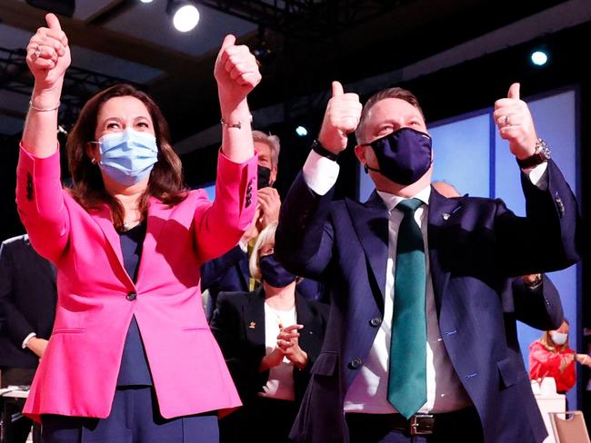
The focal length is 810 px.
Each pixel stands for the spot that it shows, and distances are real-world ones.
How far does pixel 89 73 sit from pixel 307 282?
786cm

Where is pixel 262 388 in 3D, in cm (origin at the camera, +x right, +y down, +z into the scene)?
(-12, 62, 303)

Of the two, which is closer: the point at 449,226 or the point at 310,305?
the point at 449,226

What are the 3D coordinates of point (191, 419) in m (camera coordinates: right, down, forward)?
(-0.23, 0.44, 1.79)

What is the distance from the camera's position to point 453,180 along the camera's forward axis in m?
8.22

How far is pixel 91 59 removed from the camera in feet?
34.1

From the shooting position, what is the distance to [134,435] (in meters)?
1.76

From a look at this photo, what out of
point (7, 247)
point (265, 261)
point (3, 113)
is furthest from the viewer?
point (3, 113)

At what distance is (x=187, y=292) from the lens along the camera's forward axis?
6.26 ft

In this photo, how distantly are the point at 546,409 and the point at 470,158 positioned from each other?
11.7 ft

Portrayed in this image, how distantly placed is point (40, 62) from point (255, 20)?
6.77 m

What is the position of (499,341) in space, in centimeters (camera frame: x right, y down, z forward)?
(46, 27, 184)

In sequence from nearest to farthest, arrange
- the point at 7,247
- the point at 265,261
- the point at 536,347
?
the point at 265,261
the point at 7,247
the point at 536,347

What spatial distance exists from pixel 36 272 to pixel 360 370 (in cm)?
240

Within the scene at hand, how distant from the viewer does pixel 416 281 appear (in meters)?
1.89

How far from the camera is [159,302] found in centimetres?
184

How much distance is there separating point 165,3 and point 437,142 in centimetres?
323

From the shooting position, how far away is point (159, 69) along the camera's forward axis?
10516 millimetres

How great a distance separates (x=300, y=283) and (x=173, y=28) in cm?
652

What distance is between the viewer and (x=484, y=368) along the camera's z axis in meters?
1.78

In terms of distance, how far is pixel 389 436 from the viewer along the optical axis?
181cm

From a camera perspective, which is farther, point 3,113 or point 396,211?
point 3,113

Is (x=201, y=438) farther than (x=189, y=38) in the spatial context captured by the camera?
No
